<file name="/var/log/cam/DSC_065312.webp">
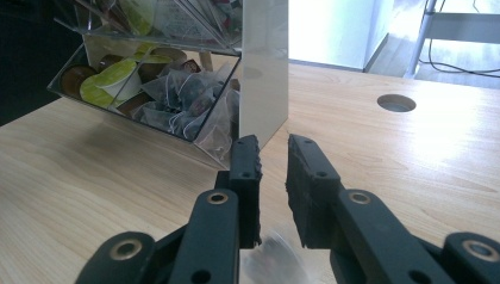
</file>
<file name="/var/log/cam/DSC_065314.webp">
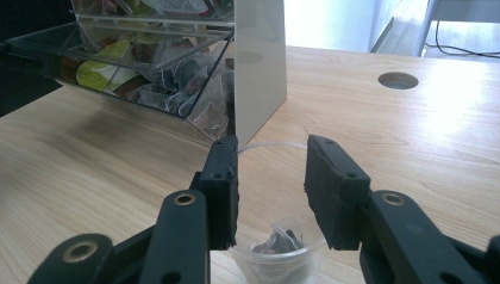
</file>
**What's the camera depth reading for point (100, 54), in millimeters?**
309 mm

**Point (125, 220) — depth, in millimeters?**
238 mm

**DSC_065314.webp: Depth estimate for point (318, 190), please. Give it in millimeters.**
93 mm

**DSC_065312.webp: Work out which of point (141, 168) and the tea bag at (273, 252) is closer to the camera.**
The tea bag at (273, 252)

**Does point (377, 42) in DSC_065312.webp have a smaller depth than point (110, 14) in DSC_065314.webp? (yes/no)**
No

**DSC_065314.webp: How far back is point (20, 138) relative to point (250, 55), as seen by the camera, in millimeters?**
114 mm

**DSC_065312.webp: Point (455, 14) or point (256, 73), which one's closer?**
Point (256, 73)

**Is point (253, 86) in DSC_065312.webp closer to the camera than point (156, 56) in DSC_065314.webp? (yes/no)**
Yes

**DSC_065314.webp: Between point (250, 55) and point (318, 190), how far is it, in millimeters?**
191 mm

